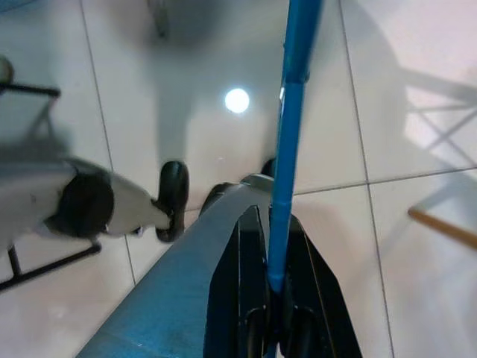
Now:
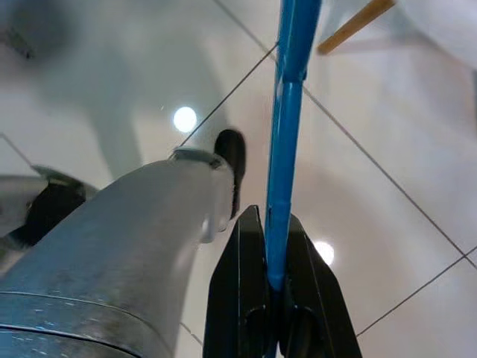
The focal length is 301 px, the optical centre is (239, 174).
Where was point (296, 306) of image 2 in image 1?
on the gripper
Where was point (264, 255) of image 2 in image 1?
on the gripper
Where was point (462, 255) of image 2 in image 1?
out of view
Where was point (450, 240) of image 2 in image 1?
out of view
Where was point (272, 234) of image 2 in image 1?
on the gripper
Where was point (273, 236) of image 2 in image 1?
on the gripper
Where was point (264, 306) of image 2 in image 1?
on the gripper
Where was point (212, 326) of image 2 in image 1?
on the gripper
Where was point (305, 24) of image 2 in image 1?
on the gripper
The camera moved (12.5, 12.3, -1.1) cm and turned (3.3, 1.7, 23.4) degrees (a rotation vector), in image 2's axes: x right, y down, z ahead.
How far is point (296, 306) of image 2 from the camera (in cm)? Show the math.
In image 1: it moves with the camera, so can't triangulate
Depth ≈ 6.5 cm
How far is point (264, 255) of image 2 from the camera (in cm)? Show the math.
In image 1: it moves with the camera, so can't triangulate
Depth ≈ 7.8 cm
